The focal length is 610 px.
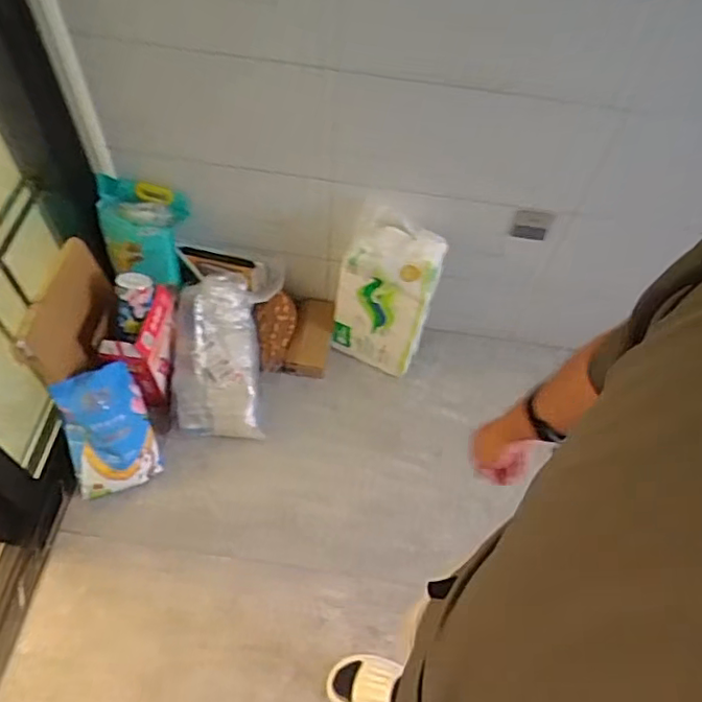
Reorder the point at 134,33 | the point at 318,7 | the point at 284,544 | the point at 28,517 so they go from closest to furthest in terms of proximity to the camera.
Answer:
the point at 318,7
the point at 134,33
the point at 28,517
the point at 284,544

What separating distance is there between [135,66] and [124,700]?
1480 mm

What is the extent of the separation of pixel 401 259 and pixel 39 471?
1.080 metres

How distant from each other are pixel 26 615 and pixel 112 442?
0.458 meters

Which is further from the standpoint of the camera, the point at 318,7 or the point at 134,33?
the point at 134,33

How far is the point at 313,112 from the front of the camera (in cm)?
142.8

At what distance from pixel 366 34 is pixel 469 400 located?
1.106 metres

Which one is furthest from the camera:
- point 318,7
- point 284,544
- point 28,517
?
point 284,544

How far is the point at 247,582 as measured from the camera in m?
1.597

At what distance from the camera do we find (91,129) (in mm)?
1617

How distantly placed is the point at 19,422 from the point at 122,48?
1.017m

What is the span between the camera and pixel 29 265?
170.6 centimetres

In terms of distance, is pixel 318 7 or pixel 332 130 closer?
pixel 318 7

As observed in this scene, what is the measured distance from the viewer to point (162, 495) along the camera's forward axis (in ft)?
5.538

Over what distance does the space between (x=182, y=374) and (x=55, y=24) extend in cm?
90.3

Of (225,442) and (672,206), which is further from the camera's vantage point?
(225,442)

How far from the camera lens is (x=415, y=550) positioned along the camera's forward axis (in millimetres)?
1676

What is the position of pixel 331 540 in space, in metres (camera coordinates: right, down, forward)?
(-0.053, 0.517, 1.676)

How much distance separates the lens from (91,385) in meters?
1.613

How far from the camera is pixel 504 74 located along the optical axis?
132.6 centimetres

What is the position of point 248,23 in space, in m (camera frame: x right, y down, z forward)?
(-0.206, -0.654, 1.227)

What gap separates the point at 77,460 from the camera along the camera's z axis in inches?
64.16

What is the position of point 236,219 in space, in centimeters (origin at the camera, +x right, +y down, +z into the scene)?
(-32.5, -37.3, 174.6)
